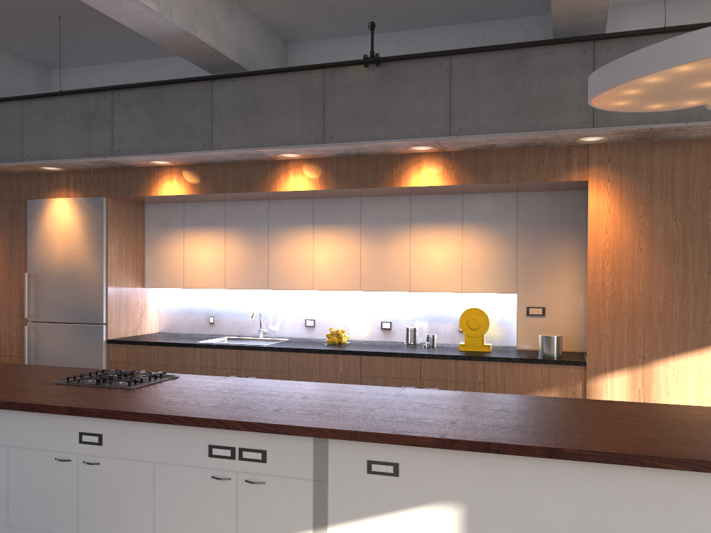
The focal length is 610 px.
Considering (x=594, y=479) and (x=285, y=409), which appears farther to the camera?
(x=285, y=409)

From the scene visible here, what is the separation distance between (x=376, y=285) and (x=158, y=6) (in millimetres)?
2910

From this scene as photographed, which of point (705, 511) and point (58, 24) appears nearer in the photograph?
point (705, 511)

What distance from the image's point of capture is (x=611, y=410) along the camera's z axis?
3.40 meters

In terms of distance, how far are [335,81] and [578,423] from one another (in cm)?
315

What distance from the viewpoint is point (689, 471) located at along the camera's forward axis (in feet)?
8.61

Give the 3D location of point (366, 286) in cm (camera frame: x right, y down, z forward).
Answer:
(-15, 6, 583)

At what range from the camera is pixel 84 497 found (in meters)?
3.54

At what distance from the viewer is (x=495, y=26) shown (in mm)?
5470

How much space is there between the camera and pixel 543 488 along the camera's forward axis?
2801mm

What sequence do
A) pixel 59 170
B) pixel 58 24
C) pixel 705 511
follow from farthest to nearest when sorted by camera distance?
pixel 59 170, pixel 58 24, pixel 705 511

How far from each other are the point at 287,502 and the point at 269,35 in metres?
4.28

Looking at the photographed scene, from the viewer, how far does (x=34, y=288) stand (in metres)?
6.23

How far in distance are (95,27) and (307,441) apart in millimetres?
4648

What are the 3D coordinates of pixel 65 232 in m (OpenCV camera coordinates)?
(-3.13, -0.47, 6.09)

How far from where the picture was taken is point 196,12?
4.57m

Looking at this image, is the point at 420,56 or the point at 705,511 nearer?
the point at 705,511

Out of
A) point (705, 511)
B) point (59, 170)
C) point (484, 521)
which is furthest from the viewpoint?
point (59, 170)

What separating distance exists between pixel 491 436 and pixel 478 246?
2888mm

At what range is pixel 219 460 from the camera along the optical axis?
3.28 meters

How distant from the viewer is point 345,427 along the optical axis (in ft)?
9.80

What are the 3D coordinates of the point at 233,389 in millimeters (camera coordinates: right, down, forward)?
(-947, 703, 3936)

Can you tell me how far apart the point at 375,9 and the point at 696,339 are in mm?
3698
